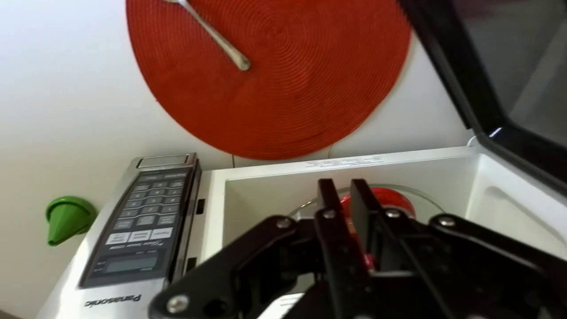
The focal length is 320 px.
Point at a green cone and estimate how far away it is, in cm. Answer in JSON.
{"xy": [70, 219], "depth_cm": 48.5}
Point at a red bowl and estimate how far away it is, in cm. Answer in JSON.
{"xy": [394, 200], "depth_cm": 45.3}
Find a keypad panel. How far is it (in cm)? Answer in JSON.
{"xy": [148, 212], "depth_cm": 34.1}
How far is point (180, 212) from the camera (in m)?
0.341
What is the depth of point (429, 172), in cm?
50.5
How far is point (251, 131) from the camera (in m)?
0.490
